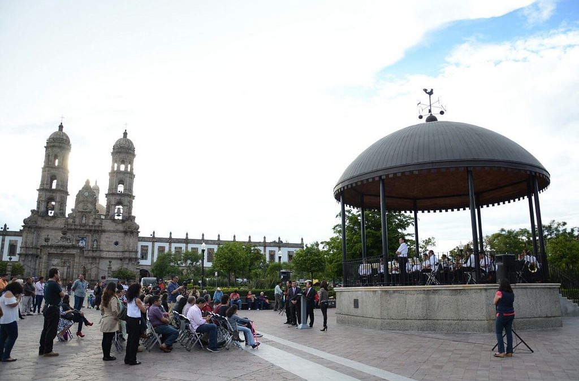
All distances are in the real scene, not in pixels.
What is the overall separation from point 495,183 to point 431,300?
746cm

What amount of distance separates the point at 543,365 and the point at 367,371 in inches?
131

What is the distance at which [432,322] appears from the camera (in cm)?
1366

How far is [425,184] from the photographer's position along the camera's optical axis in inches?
748

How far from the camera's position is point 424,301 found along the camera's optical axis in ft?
45.7

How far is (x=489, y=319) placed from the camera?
42.3ft

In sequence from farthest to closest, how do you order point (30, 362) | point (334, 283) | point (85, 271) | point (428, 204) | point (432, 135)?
point (85, 271) → point (334, 283) → point (428, 204) → point (432, 135) → point (30, 362)

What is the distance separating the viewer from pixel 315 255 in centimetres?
5178

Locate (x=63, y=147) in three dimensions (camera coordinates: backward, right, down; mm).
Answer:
(-79438, -42247, -8037)

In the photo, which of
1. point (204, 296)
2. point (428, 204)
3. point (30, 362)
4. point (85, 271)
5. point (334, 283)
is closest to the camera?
point (30, 362)

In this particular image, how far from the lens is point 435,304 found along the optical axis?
1374 cm

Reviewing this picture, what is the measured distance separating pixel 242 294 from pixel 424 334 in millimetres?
23893

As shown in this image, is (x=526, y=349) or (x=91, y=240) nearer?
(x=526, y=349)

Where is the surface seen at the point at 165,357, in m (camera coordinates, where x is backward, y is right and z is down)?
(-9.59, -2.79, 3.78)

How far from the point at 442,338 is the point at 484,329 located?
5.85ft

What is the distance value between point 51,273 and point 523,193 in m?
18.7

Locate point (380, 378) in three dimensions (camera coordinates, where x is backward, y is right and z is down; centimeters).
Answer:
(-718, 154, 318)

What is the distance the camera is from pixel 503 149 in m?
15.0

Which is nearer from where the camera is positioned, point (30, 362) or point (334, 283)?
point (30, 362)

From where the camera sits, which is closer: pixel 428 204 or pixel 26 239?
pixel 428 204

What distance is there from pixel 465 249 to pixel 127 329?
13.8 meters

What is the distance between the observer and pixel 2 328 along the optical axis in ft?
27.4

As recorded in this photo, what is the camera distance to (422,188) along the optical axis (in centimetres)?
1966
